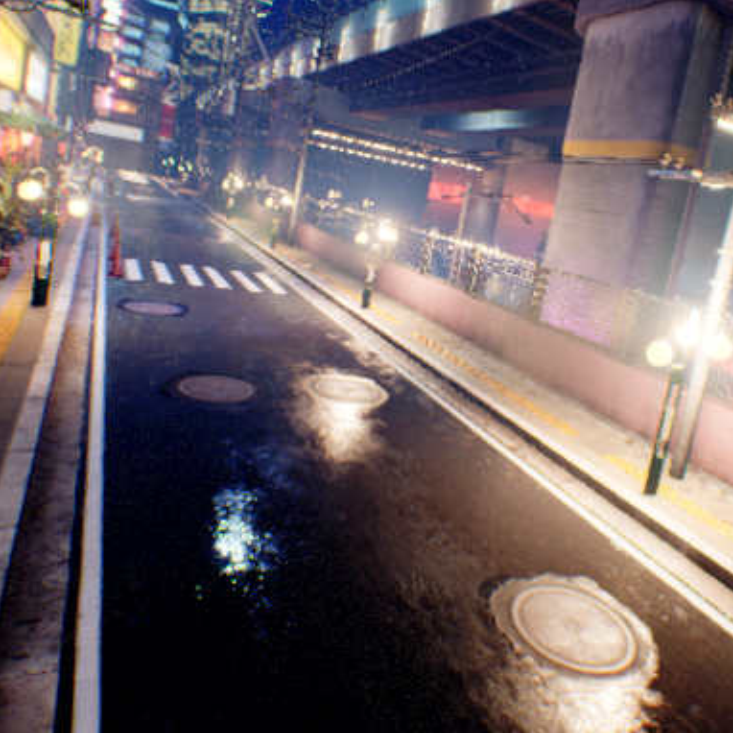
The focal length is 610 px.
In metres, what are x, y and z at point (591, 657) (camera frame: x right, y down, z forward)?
(1.83, 2.28, 5.11)

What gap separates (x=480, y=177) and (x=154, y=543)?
153 ft

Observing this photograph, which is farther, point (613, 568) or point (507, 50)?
point (507, 50)

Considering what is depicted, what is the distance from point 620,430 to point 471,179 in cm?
4308

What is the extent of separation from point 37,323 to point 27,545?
612cm

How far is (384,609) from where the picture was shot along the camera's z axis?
537 centimetres

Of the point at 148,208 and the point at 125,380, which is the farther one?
the point at 148,208

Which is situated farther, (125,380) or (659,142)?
(659,142)

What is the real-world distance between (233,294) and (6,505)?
11149 mm

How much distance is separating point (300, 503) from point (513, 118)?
1182 inches

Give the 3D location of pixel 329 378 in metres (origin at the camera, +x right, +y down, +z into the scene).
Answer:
(-0.59, 0.15, 10.89)

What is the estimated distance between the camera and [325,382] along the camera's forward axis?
35.0 feet

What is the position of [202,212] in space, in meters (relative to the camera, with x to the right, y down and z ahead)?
(-10.19, -9.95, 39.33)

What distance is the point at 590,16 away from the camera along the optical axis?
12701mm

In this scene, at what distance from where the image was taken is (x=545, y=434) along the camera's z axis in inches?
362

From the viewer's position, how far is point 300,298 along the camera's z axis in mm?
17398

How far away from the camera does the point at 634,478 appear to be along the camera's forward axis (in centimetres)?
808

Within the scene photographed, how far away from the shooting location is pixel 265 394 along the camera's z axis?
9714 millimetres

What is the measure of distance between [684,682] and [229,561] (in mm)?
3803

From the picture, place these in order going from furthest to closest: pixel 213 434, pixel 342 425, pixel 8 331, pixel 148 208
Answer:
1. pixel 148 208
2. pixel 8 331
3. pixel 342 425
4. pixel 213 434

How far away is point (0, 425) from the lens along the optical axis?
7.07 metres

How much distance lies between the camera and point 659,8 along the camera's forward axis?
1098 cm

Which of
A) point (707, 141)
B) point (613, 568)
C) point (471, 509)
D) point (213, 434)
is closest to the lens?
point (613, 568)
